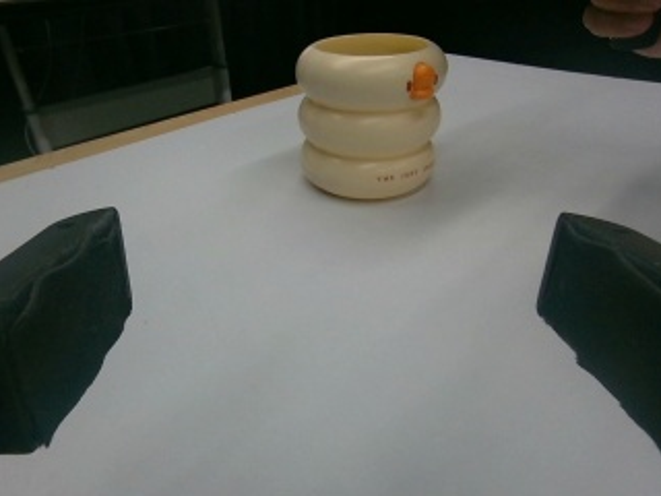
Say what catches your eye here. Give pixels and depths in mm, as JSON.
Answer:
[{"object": "holder", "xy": [370, 114], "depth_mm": 293}]

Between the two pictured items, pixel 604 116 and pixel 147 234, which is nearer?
pixel 147 234

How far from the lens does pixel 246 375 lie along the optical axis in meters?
0.198

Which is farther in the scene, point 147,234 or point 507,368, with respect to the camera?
point 147,234

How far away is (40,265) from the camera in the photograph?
0.066 meters

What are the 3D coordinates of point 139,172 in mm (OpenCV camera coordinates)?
(-167, -66, 379)

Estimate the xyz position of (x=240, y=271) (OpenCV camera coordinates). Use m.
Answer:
(-0.053, 0.014, 0.261)

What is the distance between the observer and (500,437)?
0.574 feet

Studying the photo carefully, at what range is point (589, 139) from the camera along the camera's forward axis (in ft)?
1.400

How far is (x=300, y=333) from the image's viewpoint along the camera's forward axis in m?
0.220

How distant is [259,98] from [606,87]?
44.6 cm

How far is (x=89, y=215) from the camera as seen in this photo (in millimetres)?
82

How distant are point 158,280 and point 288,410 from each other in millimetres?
119

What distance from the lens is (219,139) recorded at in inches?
17.43

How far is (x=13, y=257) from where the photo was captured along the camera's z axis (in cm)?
6.9

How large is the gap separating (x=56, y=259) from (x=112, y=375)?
15.1 centimetres

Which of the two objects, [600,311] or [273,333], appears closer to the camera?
[600,311]

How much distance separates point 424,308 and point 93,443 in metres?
0.162
